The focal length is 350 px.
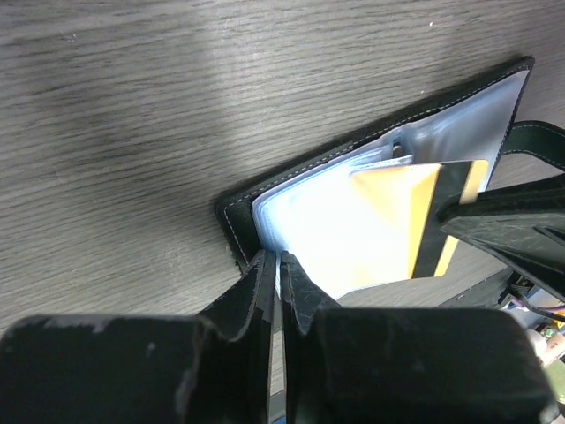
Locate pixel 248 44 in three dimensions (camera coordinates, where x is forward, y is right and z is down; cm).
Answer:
(9.5, -1.0, -4.7)

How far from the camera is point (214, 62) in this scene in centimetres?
9.4

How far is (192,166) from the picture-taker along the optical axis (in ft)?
0.36

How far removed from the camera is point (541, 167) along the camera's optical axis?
0.803 ft

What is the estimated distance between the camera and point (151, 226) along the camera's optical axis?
0.383ft

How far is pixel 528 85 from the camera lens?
0.569 feet

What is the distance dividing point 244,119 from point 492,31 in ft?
0.36

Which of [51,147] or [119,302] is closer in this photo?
[51,147]

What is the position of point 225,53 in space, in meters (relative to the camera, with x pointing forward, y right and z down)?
(0.094, -0.016, -0.044)

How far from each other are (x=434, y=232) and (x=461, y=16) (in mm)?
91

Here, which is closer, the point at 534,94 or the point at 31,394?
the point at 31,394

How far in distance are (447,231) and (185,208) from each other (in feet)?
0.39

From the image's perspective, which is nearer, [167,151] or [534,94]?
[167,151]

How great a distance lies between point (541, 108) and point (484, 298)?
0.27m

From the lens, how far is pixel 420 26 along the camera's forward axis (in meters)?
0.12

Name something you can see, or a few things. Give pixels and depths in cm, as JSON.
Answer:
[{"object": "yellow card", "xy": [388, 222], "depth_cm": 15.9}]

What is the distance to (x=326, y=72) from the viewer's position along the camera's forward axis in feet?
0.37

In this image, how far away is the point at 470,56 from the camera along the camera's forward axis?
14.0 centimetres
